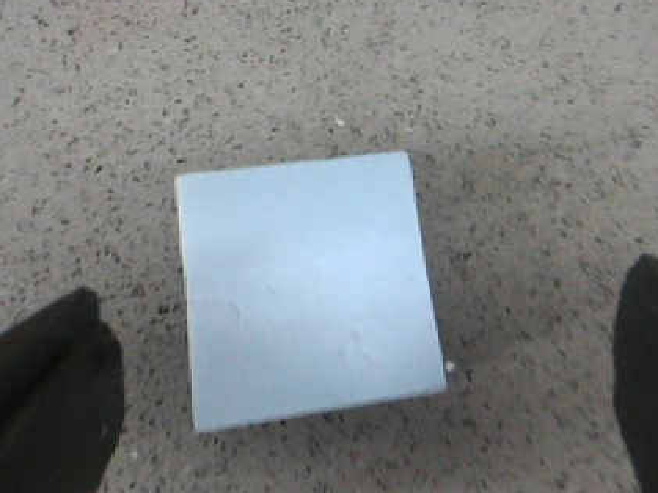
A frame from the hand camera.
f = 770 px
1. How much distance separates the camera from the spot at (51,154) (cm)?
25.7 cm
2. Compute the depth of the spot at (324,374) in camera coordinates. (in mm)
186 mm
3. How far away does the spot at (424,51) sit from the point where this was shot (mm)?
267 mm
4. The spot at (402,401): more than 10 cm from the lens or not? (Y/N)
Y
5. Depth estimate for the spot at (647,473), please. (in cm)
9.5 cm
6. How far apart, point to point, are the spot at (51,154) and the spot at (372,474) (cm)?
14.4 cm
